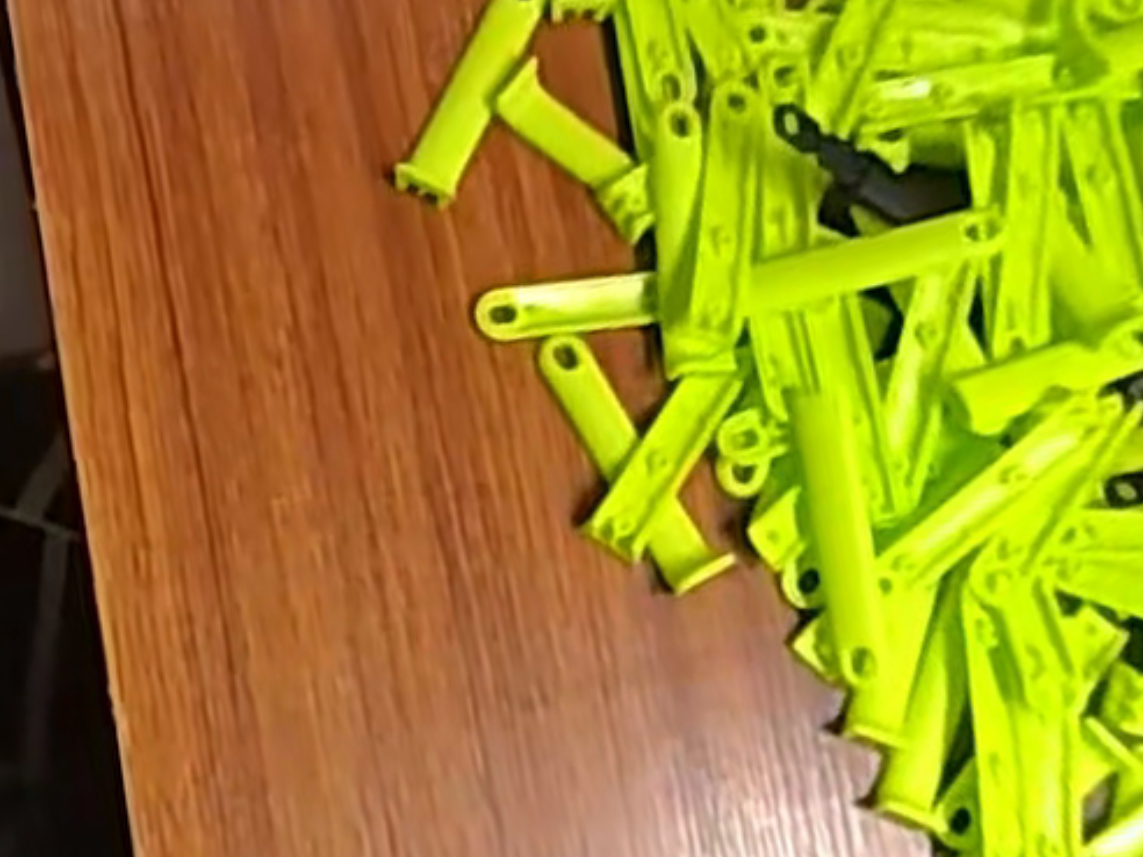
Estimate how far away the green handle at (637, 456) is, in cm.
41.1
